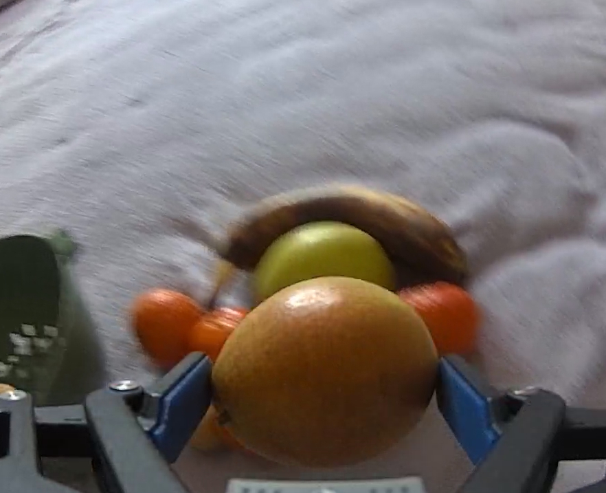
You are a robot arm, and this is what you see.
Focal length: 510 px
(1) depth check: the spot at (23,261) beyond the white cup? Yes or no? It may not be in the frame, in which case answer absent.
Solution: absent
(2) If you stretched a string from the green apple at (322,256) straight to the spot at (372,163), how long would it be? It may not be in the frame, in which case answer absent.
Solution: 12.2 cm.
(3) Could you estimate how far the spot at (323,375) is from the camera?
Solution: 11.8 cm.
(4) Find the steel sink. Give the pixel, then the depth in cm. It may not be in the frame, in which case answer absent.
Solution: absent
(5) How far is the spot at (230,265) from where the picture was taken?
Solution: 30.8 cm.
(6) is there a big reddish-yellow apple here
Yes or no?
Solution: Yes.
